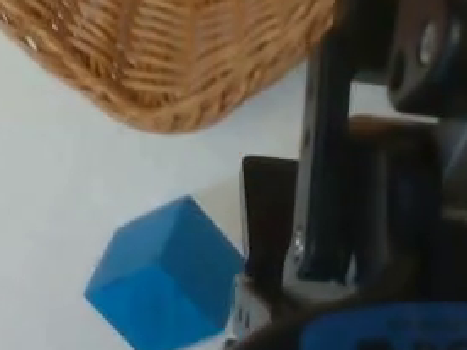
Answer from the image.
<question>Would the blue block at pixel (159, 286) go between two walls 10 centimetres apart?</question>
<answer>Yes.</answer>
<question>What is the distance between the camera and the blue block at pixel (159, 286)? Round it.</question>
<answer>About 0.46 metres.</answer>
